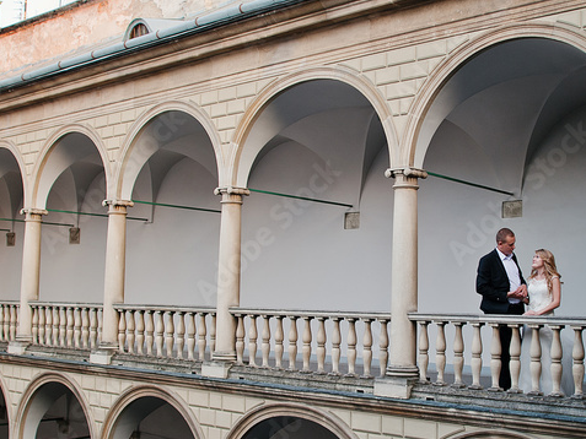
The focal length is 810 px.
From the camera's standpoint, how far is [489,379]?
937 cm

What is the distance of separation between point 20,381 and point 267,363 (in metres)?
5.51

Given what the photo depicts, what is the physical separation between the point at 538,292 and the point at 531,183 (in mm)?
3865

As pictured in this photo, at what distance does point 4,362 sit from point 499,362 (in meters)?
9.41

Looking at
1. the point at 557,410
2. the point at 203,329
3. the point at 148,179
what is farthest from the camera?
the point at 148,179

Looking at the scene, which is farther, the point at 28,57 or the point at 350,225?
the point at 28,57

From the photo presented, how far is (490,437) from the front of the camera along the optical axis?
24.4 ft

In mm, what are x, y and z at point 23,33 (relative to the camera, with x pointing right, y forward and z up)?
(-5878, 18736, 4106)

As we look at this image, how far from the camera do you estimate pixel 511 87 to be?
33.7 feet

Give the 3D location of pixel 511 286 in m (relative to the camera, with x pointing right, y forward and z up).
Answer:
(2.22, 8.04, -0.68)

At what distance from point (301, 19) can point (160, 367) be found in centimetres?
499

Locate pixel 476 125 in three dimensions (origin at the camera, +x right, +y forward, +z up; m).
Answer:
(2.51, 10.90, 1.29)

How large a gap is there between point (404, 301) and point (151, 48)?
17.7 ft

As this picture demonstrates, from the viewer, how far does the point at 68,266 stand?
751 inches

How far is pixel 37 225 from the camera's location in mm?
13995

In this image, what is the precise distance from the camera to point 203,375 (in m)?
10.4

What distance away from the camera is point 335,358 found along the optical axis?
8867mm

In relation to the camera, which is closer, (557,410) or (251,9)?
(557,410)

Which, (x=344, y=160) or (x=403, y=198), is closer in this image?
(x=403, y=198)

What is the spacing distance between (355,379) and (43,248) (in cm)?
1278

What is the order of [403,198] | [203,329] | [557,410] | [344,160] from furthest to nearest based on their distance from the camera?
[344,160]
[203,329]
[403,198]
[557,410]

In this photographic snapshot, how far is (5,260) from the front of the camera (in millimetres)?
21139

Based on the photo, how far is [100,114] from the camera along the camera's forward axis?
12625mm
